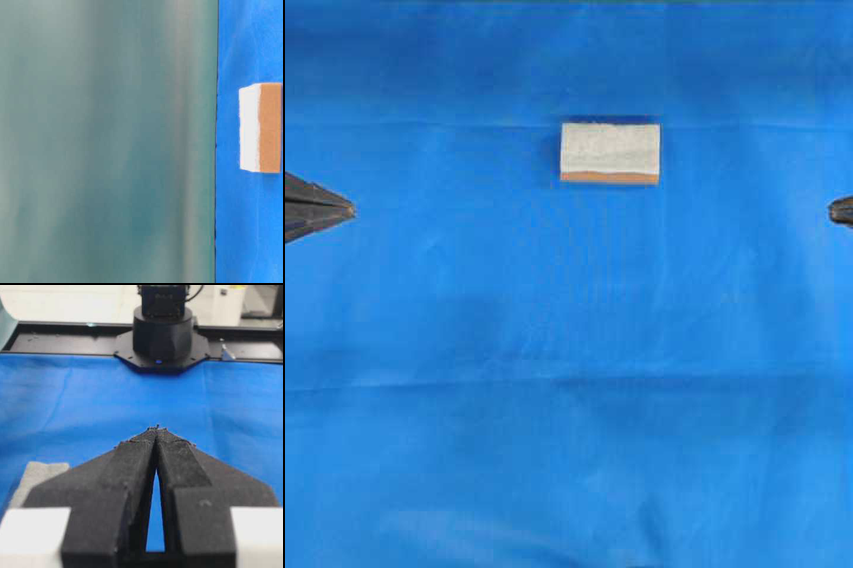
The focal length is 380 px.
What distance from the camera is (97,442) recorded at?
0.56 metres

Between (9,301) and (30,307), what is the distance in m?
0.23

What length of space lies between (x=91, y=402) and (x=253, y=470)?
52.4cm

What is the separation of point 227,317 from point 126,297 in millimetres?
732

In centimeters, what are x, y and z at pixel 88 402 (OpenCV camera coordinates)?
(-9.1, -4.1, 64.5)

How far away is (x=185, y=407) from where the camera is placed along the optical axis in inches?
24.69

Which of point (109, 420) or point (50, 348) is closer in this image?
point (109, 420)

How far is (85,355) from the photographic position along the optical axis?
77.7 centimetres

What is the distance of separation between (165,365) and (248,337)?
271 mm

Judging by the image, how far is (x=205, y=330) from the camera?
2.870 feet

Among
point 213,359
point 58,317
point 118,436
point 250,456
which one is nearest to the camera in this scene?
point 250,456

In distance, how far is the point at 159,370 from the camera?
2.370 feet

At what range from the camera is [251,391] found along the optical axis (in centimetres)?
66.0

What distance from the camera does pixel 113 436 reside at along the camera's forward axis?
1.861 ft

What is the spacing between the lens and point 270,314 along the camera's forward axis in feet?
9.20

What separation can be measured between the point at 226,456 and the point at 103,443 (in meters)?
0.18

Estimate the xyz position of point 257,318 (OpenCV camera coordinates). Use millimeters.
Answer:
(861, -796, 2742)

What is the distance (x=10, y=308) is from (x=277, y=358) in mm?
2166

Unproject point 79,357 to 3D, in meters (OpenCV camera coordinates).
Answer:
(-0.127, -0.140, 0.767)

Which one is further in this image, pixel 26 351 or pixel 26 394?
pixel 26 351

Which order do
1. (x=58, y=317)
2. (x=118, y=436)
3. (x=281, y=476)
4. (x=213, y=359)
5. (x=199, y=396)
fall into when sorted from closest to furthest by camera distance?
(x=281, y=476) → (x=118, y=436) → (x=199, y=396) → (x=213, y=359) → (x=58, y=317)

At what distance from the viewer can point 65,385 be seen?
694 millimetres

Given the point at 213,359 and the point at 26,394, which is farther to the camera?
the point at 213,359
